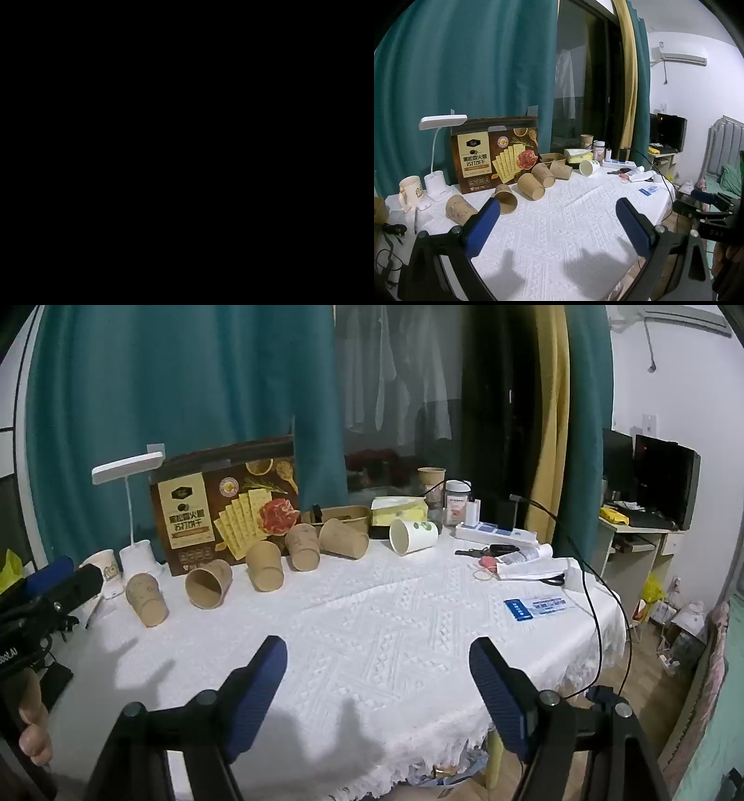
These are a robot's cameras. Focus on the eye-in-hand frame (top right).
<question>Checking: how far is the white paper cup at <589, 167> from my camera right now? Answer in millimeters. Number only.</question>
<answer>629</answer>
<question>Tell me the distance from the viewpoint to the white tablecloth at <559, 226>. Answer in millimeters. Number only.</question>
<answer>339</answer>
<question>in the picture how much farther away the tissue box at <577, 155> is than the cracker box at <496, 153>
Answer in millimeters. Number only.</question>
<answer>204</answer>
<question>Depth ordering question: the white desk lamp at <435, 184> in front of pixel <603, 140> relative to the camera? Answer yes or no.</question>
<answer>Yes</answer>
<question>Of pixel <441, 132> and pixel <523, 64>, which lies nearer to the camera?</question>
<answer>pixel <441, 132></answer>
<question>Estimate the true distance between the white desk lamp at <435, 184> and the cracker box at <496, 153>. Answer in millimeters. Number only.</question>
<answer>281</answer>
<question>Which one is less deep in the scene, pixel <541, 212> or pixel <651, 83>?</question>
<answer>pixel <541, 212></answer>
